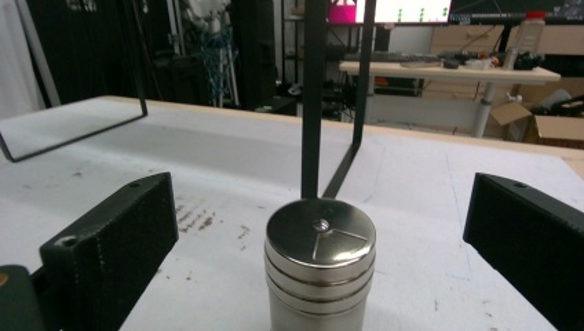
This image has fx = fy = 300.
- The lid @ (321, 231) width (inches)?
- 1.5 inches
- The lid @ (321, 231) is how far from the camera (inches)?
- 4.2 inches
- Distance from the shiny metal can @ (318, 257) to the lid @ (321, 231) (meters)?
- 0.012 meters
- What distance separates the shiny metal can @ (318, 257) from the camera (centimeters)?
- 9.7 centimeters
